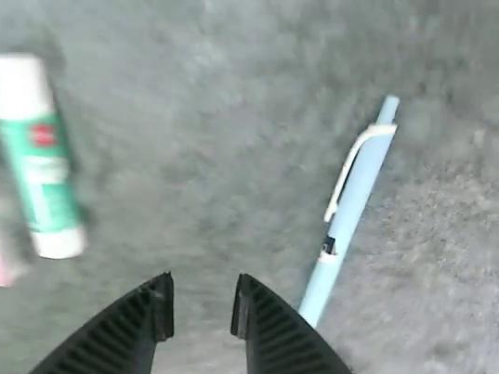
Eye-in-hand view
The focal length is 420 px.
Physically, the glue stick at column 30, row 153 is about 8.6 centimetres in length.
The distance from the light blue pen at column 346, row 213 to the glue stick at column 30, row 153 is 13.9 centimetres.
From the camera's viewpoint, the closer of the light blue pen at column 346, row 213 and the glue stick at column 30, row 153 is the glue stick.
